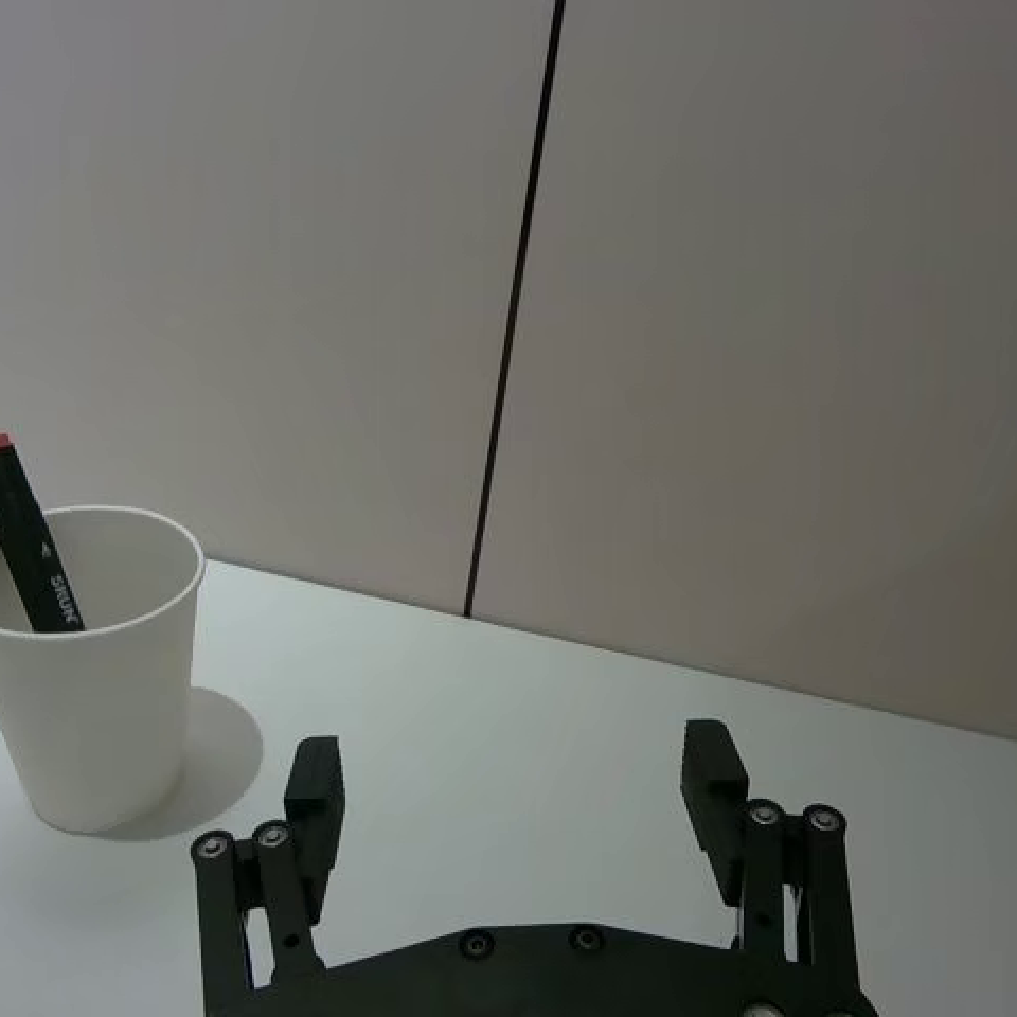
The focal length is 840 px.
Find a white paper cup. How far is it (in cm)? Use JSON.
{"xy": [90, 704], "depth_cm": 29.7}
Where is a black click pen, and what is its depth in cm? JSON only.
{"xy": [15, 513], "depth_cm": 31.6}
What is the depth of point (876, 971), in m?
0.35
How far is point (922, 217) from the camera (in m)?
0.36
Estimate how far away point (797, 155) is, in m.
0.36
